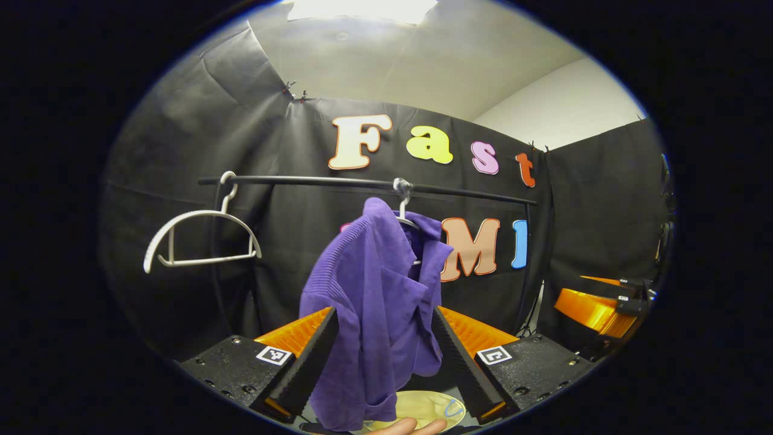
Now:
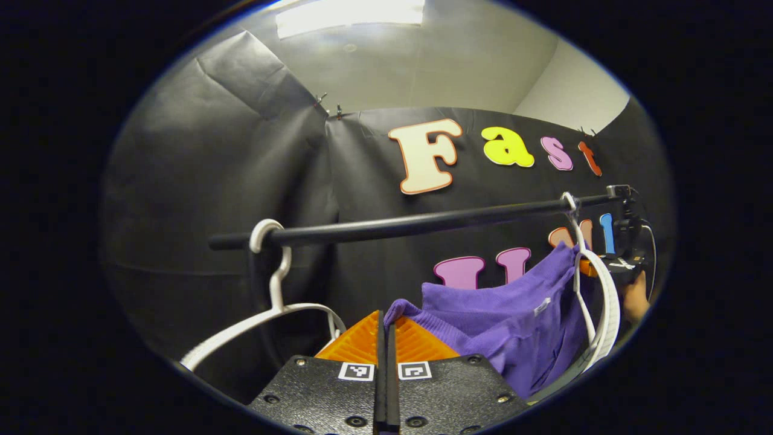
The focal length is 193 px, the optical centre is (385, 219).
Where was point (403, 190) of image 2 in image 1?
[330, 165]
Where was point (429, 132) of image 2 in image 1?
[364, 123]
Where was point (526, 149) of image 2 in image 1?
[449, 149]
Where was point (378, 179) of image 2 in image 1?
[314, 154]
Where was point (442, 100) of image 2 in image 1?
[412, 93]
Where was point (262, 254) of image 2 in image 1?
[223, 186]
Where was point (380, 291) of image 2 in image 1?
[294, 237]
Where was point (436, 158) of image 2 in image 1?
[362, 144]
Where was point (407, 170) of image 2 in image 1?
[337, 150]
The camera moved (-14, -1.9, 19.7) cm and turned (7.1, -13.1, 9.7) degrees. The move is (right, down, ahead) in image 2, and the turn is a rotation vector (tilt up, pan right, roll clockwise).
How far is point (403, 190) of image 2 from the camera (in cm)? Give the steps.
Same point in image 1: (330, 165)
Lens distortion: too large to triangulate
Depth by eye ≈ 60.3 cm
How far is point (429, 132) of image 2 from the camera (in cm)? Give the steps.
Same point in image 1: (364, 123)
Lens distortion: too large to triangulate
Depth by eye ≈ 62.4 cm
